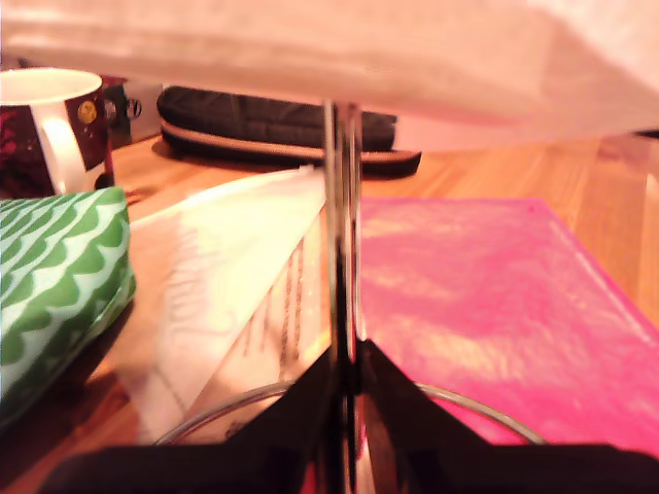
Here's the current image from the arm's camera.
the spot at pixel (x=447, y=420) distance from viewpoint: 0.087 m
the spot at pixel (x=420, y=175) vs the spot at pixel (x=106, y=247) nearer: the spot at pixel (x=106, y=247)
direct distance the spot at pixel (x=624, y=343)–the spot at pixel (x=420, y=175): 0.216 m
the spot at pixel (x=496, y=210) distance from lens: 0.355 m
